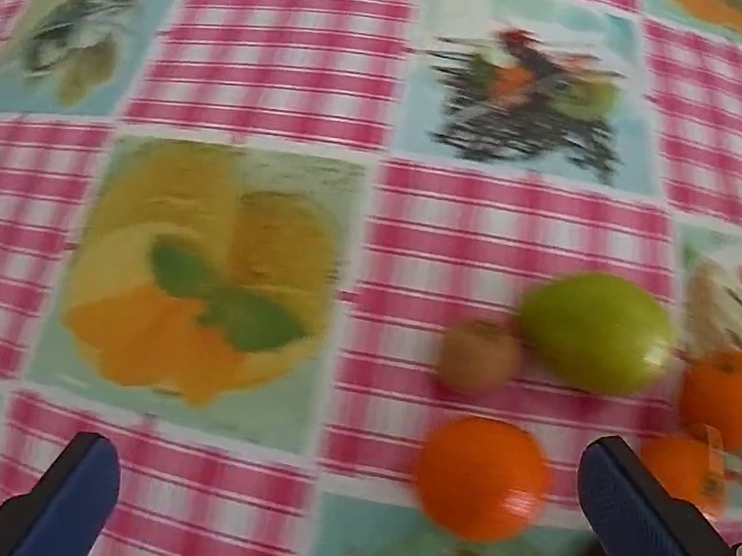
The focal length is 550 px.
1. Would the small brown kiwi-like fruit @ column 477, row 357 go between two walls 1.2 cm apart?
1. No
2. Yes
1
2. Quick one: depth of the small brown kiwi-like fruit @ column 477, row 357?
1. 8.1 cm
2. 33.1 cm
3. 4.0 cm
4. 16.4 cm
4
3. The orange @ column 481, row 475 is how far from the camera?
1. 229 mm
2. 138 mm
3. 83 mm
2
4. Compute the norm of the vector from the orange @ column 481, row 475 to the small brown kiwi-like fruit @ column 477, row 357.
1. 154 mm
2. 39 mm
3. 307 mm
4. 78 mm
2
